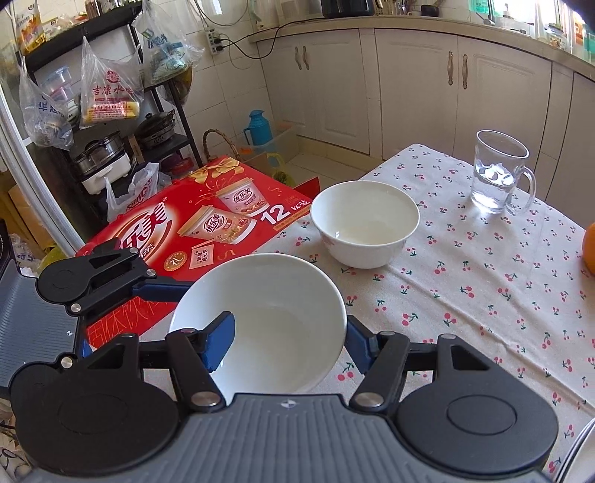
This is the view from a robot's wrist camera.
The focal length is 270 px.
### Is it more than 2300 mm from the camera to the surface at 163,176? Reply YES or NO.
NO

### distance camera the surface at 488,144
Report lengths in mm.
It's roughly 294 mm from the lens.

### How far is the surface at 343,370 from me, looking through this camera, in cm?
I'd estimate 22.2 cm.

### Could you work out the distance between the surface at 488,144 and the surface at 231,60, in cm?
Best guess: 161.4 cm.

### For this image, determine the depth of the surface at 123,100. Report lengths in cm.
Depth: 83.5 cm.

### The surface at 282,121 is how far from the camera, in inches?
It's roughly 69.0 in from the lens.

